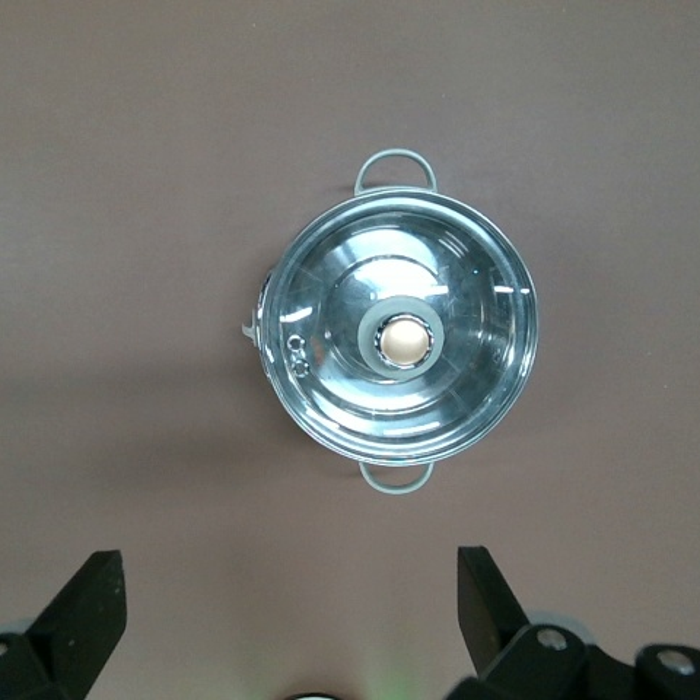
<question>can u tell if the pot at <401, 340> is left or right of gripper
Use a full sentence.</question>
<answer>To bring the tool in line with the pot at <401, 340>, nudge it right.</answer>
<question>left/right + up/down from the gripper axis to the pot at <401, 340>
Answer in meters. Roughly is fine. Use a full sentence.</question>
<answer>To line the gripper up with the pot at <401, 340> in its own frame, it should move 0.07 meters to the right and 0.04 meters up.</answer>
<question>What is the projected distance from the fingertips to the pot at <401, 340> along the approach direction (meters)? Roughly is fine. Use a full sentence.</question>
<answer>Counting only the direction the gripper points, the pot at <401, 340> is ahead of the jaw tips by 0.28 meters.</answer>
